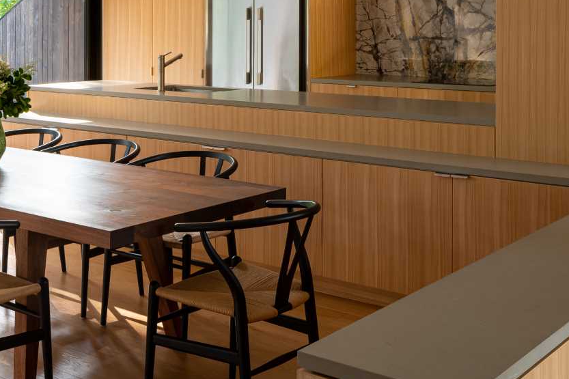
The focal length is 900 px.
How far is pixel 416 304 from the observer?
219 centimetres

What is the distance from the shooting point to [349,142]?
4905 mm

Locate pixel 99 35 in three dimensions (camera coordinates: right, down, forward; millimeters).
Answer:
(-1812, -1503, 8585)

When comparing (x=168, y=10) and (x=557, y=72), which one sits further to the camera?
(x=168, y=10)

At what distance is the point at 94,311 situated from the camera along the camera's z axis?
444 cm

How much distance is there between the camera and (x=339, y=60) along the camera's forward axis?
754cm

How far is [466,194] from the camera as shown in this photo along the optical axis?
4249 millimetres

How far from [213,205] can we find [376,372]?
173 centimetres

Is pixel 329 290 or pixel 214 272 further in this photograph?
pixel 329 290

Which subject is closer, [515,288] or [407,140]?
[515,288]

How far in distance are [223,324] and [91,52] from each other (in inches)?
196

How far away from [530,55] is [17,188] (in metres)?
2.44

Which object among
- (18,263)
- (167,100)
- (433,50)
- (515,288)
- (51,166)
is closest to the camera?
(515,288)

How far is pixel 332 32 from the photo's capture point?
24.4ft

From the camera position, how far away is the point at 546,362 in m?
1.96

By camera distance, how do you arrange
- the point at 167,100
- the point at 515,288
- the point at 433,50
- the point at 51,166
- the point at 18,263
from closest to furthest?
the point at 515,288, the point at 18,263, the point at 51,166, the point at 167,100, the point at 433,50

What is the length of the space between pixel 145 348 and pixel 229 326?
43 cm

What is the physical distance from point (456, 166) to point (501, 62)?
589mm

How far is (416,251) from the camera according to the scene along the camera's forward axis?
4.47 metres

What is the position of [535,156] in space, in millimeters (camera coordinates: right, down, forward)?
(1180, -165, 4380)

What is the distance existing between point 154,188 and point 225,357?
938 mm

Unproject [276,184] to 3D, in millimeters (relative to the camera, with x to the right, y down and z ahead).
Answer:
(-44, -29, 4860)

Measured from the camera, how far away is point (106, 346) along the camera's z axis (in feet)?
13.0
